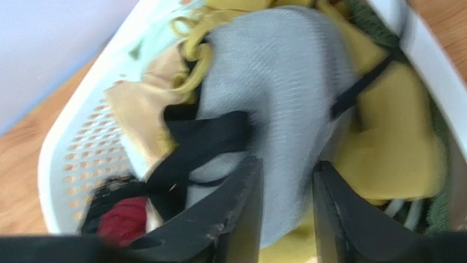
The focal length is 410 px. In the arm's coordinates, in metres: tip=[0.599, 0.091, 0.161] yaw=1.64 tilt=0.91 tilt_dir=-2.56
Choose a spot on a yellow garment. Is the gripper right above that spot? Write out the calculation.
Yellow garment: pixel (391, 155)
Going straight down, the gripper lands at: (402, 125)
Error right in the picture ~ 0.025 m (measured parallel to the ground, though from here the point appears left of the landing spot)
Error up in the picture ~ -0.001 m
Picture right, in the arm's axes = (cos(yaw), sin(yaw)) = (cos(1.64), sin(1.64)) = (-0.069, 0.998)
Picture up, in the arm's axes = (-sin(yaw), cos(yaw)) = (-0.998, -0.069)
Move = error right * picture right + error up * picture up = 0.025 * (-0.069, 0.998) + (-0.001) * (-0.998, -0.069) = (-0.001, 0.025) m
Target = tip + move = (0.599, 0.091) + (-0.001, 0.025) = (0.598, 0.116) m
Distance to move = sqrt((-0.001)**2 + 0.025**2) = 0.025 m
Lined up (within 0.02 m)? 0.025 >= 0.02, so no
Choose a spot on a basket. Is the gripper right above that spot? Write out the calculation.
Basket: pixel (84, 152)
Going straight down, the gripper lands at: (402, 125)
Error right in the picture ~ -0.269 m
Error up in the picture ~ -0.036 m
Picture right, in the arm's axes = (cos(yaw), sin(yaw)) = (cos(1.64), sin(1.64)) = (-0.069, 0.998)
Picture up, in the arm's axes = (-sin(yaw), cos(yaw)) = (-0.998, -0.069)
Move = error right * picture right + error up * picture up = -0.269 * (-0.069, 0.998) + (-0.036) * (-0.998, -0.069) = (0.054, -0.266) m
Target = tip + move = (0.599, 0.091) + (0.054, -0.266) = (0.653, -0.175) m
Distance to move = sqrt(0.054**2 + (-0.266)**2) = 0.271 m
Lined up (within 0.02 m)? 0.271 >= 0.02, so no
